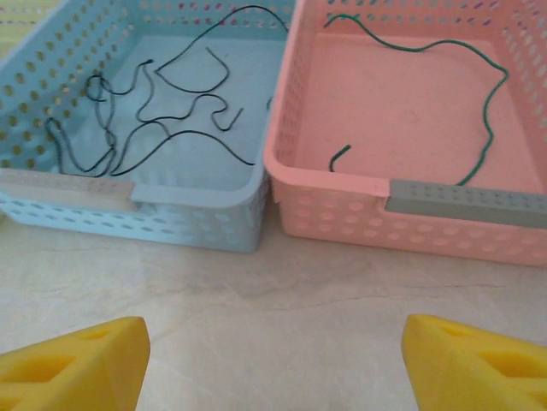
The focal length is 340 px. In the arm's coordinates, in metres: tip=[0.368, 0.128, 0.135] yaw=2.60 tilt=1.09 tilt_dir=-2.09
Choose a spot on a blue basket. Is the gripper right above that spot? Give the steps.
Blue basket: at (192, 194)
Where the gripper would land: (283, 392)
Error right in the image ≈ -0.041 m
Error up in the image ≈ 0.077 m
Image right, in the arm's axes = (cos(yaw), sin(yaw)) = (cos(2.60), sin(2.60)) = (-0.857, 0.516)
Image up, in the arm's axes = (-sin(yaw), cos(yaw)) = (-0.516, -0.857)
Move = error right · image right + error up · image up = -0.041 · (-0.857, 0.516) + 0.077 · (-0.516, -0.857) = (-0.005, -0.087) m
Goal = tip + move = (0.368, 0.128) + (-0.005, -0.087) = (0.363, 0.041) m
Distance to move = √((-0.005)² + (-0.087)²) = 0.087 m
Lined up (within 0.02 m)? 0.087 ≥ 0.02, so no
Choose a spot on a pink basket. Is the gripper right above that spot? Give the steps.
Pink basket: at (407, 109)
Where the gripper would land: (283, 392)
Error right in the image ≈ 0.121 m
Error up in the image ≈ 0.227 m
Image right, in the arm's axes = (cos(yaw), sin(yaw)) = (cos(2.60), sin(2.60)) = (-0.857, 0.516)
Image up, in the arm's axes = (-sin(yaw), cos(yaw)) = (-0.516, -0.857)
Move = error right · image right + error up · image up = 0.121 · (-0.857, 0.516) + 0.227 · (-0.516, -0.857) = (-0.221, -0.132) m
Goal = tip + move = (0.368, 0.128) + (-0.221, -0.132) = (0.147, -0.004) m
Distance to move = √((-0.221)² + (-0.132)²) = 0.257 m
Lined up (within 0.02 m)? 0.257 ≥ 0.02, so no
